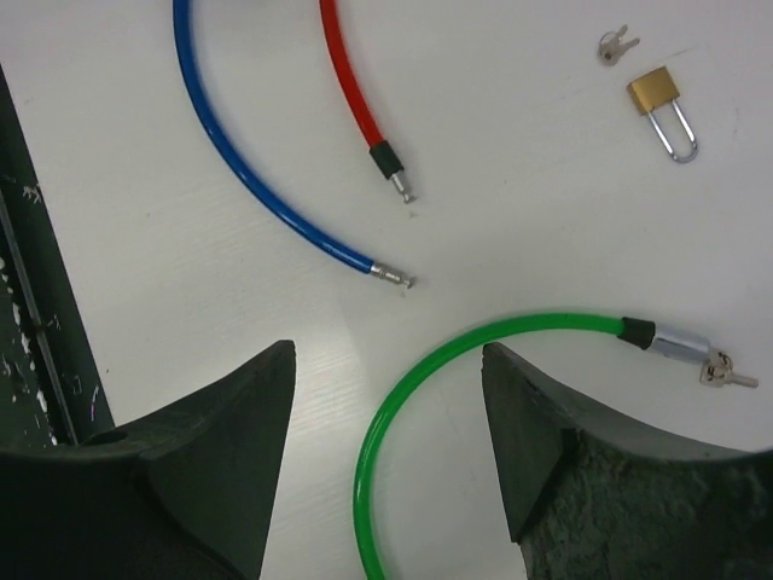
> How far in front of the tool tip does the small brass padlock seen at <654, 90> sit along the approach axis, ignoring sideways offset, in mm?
263 mm
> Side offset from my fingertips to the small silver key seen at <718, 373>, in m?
Right by 0.235 m
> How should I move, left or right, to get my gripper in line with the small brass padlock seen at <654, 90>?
Right
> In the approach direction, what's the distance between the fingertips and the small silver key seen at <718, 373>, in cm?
9.2 cm
